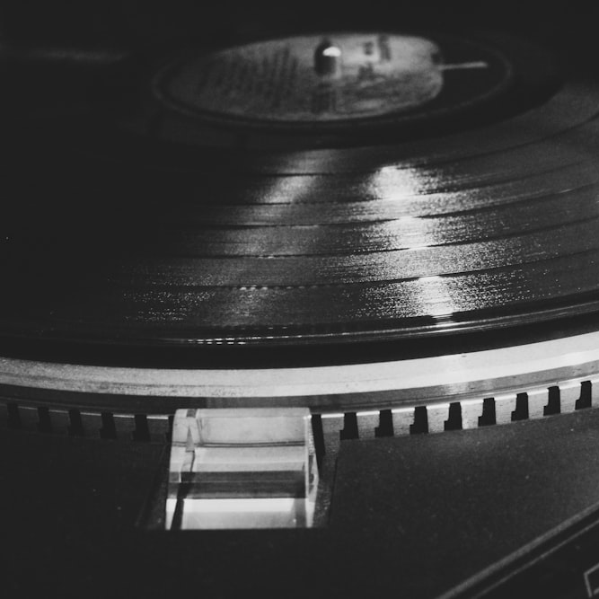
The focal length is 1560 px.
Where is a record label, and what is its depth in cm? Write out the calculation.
Pixel: (311, 79)
Edge pixels: (157, 87), (440, 71)
Apparent size = √((440 − 157)² + (87 − 71)²) = 283 px
Physical size ≈ 9.3 cm
Distance from the camera = focal length × physical size ÷ apparent size = 1560 × 9.3 ÷ 283 = 51.3 cm
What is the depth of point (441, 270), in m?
0.36
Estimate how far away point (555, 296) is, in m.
0.35
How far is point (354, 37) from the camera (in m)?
0.56
